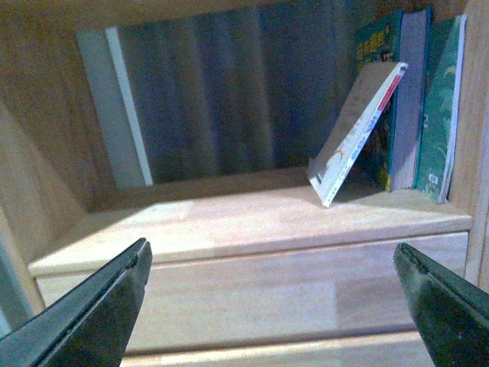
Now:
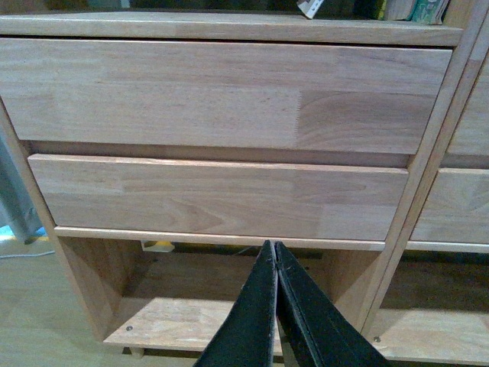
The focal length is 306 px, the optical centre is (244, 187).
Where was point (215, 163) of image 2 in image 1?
[261, 350]
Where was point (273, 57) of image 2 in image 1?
[305, 261]
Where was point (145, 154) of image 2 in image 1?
[191, 350]
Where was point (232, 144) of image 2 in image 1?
[276, 334]
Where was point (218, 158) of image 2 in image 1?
[262, 344]
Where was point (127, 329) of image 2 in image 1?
out of view
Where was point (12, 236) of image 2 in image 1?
out of view
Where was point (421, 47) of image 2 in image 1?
[438, 232]
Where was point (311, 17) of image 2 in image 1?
[328, 206]
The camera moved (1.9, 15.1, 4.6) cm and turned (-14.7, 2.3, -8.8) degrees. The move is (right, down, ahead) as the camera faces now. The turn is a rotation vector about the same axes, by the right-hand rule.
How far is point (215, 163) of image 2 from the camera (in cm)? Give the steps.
In image 1: (261, 350)
Lens distortion: small
Without the rotation = (261, 350) rotated by (14.7, -2.3, 8.8) degrees = (231, 260)
Shift in y = 260 - 163 = 97 px
Pixels from centre = 260 - 187 = 73 px
Depth = (focal length * move down - pixels from centre * move ahead) / shift = (306 * 15.1 - 73 * 4.6) / 97 = (4620.6 - 335.8) / 97 = 4284.8 / 97 = 44.2 cm
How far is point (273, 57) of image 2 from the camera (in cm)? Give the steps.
In image 1: (305, 261)
Lens distortion: small
Without the rotation = (305, 261) rotated by (14.7, -2.3, 8.8) degrees = (285, 188)
Shift in y = 188 - 57 = 131 px
Pixels from centre = 188 - 187 = 1 px
Depth = (focal length * move down - pixels from centre * move ahead) / shift = (306 * 15.1 - 1 * 4.6) / 131 = (4620.6 - 4.6) / 131 = 4616 / 131 = 35.2 cm
